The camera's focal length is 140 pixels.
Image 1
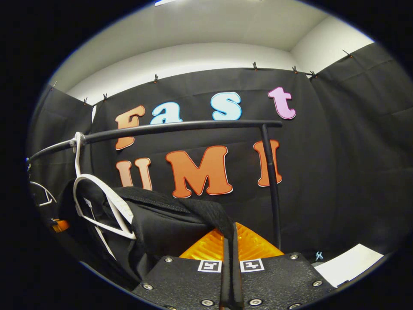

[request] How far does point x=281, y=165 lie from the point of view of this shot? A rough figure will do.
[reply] 81 cm
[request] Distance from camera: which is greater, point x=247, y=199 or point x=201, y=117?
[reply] point x=201, y=117
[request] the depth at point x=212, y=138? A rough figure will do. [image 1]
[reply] 85 cm
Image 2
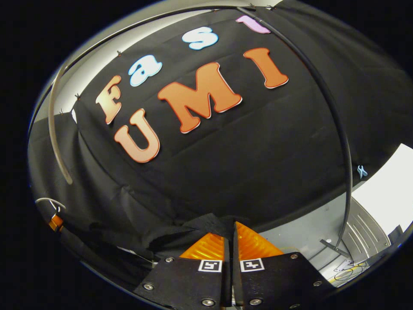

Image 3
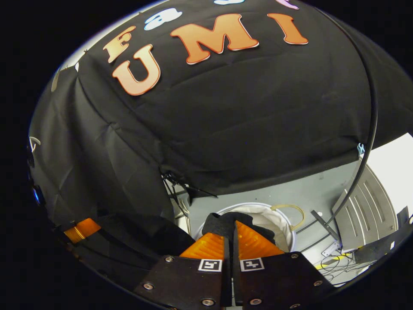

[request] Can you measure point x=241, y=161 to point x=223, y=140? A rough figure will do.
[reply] 23 cm
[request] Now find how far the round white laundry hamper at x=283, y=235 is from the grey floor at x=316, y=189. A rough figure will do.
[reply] 79 cm
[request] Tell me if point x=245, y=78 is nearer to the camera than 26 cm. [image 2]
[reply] no
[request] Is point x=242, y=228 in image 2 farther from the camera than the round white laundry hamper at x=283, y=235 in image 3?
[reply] no
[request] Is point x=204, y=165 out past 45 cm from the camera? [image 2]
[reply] yes
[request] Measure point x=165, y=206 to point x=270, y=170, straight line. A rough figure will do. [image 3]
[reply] 96 cm
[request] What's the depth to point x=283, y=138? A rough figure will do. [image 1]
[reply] 84 cm
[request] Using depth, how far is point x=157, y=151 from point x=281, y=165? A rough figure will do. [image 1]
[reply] 84 cm
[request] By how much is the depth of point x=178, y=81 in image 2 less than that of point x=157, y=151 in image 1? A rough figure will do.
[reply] 23 cm
